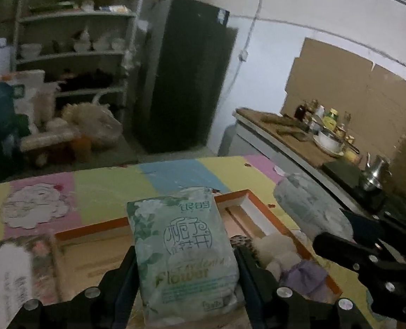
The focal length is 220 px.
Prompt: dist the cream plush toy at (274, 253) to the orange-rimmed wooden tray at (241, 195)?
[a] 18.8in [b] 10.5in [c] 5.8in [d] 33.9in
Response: c

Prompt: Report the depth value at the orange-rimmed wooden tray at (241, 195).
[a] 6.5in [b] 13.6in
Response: b

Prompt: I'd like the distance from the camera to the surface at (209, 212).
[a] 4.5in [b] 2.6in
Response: a

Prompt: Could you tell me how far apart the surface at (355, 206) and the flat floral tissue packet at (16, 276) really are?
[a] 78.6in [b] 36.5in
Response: b

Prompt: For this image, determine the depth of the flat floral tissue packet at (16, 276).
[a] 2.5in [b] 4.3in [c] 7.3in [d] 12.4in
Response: b

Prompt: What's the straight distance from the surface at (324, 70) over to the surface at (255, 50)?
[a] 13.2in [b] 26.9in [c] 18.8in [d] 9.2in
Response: b

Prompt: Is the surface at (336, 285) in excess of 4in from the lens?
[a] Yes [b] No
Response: a

